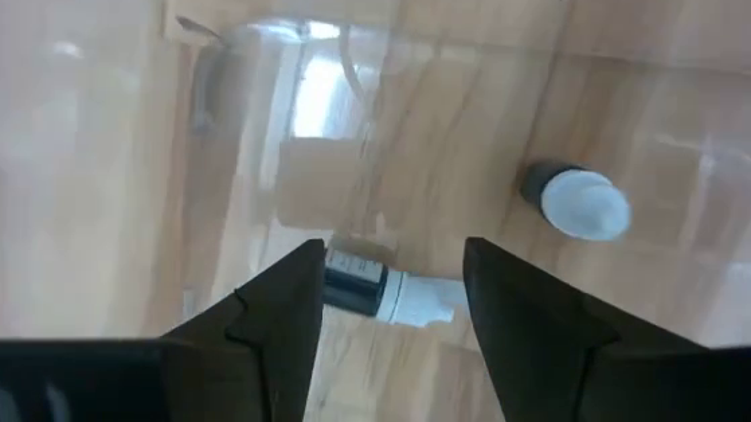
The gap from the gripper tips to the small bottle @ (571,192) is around 5.0 centimetres.
